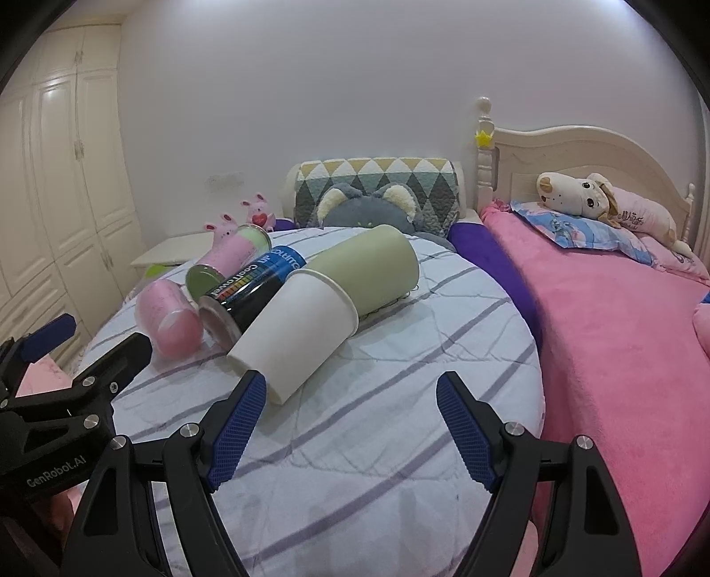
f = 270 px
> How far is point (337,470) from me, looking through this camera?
145 mm
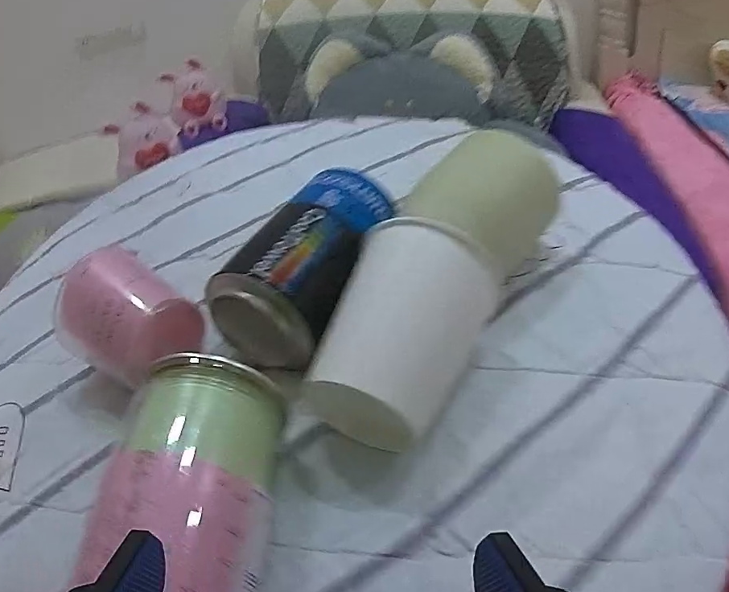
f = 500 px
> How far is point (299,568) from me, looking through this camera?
177 mm
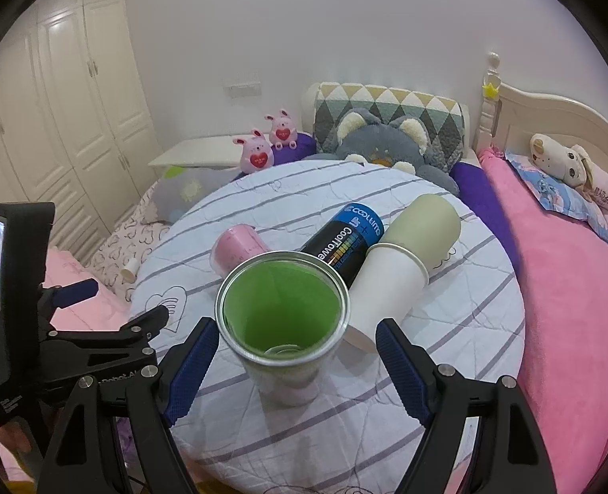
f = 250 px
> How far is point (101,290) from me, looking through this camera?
620 mm
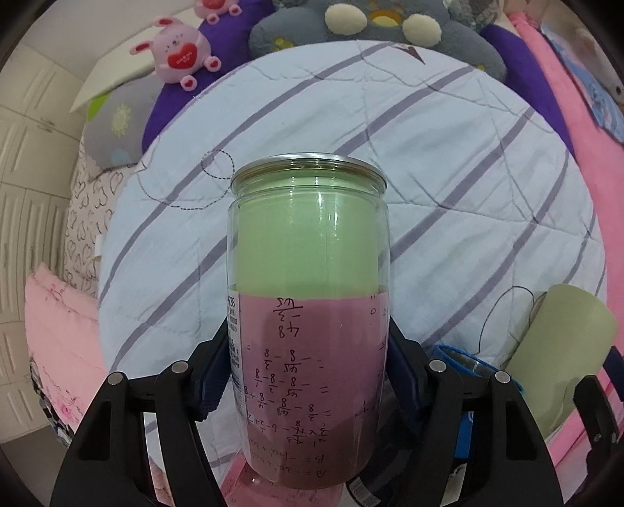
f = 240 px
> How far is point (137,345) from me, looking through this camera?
160 mm
